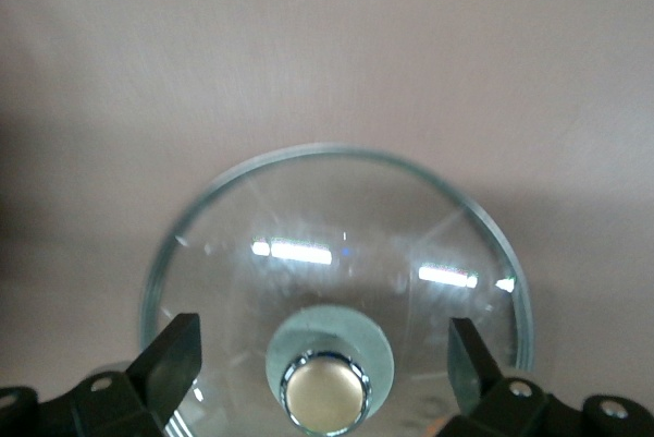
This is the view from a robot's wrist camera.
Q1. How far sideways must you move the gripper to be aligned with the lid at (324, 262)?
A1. It comes to 6 millimetres left.

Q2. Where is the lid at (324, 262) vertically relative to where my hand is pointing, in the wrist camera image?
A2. The lid at (324, 262) is 3 millimetres up.

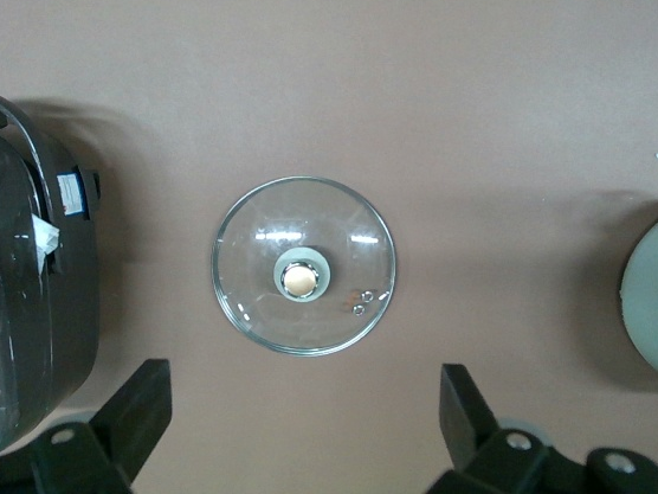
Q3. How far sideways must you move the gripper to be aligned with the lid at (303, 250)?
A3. It comes to 30 millimetres left.

